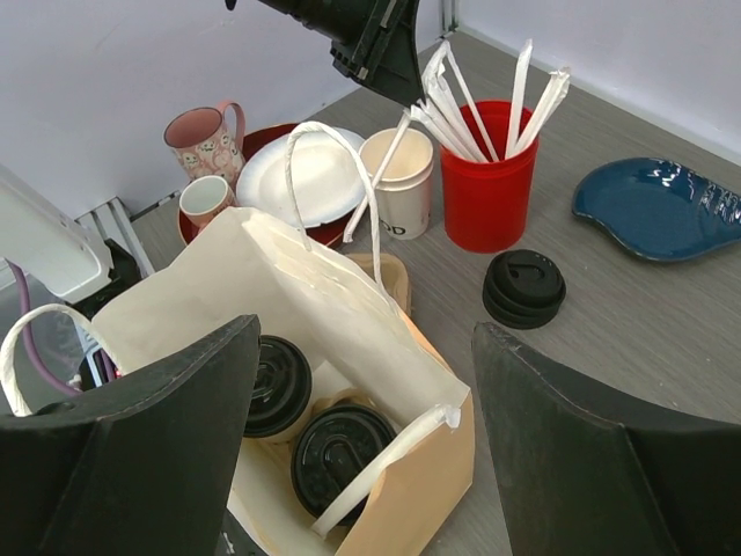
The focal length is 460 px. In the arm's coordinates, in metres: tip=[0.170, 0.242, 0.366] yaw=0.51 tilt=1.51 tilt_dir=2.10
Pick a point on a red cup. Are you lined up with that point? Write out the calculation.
Red cup: pixel (484, 194)
Going straight down, the gripper lands at: (432, 512)
Offset right in the image ≈ 0.084 m
Offset up in the image ≈ 0.292 m
Image right, in the arm's axes = (cos(yaw), sin(yaw)) = (cos(0.51), sin(0.51)) = (0.873, 0.488)
Image up, in the arm's axes = (-sin(yaw), cos(yaw)) = (-0.488, 0.873)
Move = offset right × image right + offset up × image up = 0.084 × (0.873, 0.488) + 0.292 × (-0.488, 0.873) = (-0.069, 0.296) m
New position = tip + move = (0.170, 0.242) + (-0.069, 0.296) = (0.101, 0.538) m
Length of the move = √((-0.069)² + 0.296²) = 0.304 m
Lined up (within 0.02 m)? 0.304 ≥ 0.02, so no
